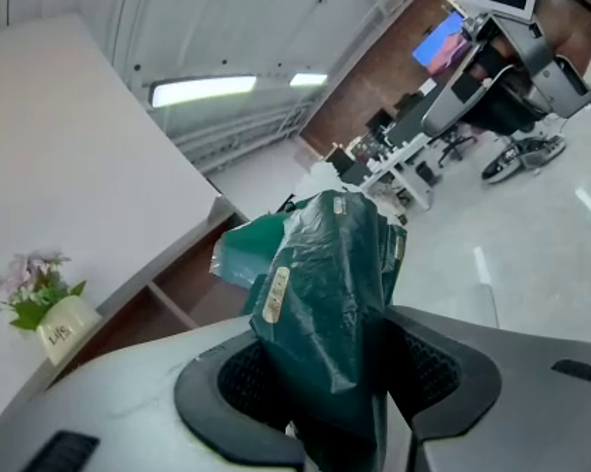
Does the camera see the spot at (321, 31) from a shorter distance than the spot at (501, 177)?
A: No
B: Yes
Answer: A
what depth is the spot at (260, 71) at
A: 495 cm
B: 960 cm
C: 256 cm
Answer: C
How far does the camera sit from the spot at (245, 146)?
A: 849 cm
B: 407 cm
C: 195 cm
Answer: B
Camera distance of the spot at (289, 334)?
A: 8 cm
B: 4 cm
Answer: A
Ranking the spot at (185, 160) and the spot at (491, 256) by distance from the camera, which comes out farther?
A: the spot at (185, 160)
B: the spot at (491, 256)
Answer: B
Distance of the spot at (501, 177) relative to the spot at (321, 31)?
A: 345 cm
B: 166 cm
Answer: A
